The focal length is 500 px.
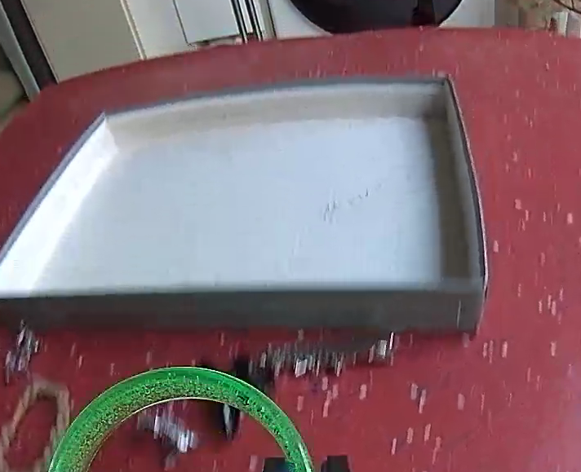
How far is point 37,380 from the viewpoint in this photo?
260 mm

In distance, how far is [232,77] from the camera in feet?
1.654

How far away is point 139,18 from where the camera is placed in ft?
3.666

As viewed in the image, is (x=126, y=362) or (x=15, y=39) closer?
(x=126, y=362)

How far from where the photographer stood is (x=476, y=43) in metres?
0.484

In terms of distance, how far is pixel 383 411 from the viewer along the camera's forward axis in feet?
0.687

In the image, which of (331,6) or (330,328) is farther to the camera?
(331,6)

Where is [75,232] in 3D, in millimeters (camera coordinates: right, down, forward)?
(-160, -8, 353)

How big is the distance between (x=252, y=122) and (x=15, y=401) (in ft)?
0.894

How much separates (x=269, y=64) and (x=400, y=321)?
1.205 feet

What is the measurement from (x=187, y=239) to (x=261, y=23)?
119.3cm

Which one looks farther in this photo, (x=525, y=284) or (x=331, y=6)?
(x=331, y=6)

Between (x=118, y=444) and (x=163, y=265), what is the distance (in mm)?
117

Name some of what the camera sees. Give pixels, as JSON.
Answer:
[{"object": "green bangle", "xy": [184, 434]}]

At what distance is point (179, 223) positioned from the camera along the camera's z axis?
0.328m

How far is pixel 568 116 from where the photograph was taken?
0.363 m

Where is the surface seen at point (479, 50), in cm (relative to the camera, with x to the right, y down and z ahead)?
(18.9, -20.1, 47.0)

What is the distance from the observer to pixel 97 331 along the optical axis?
0.274m
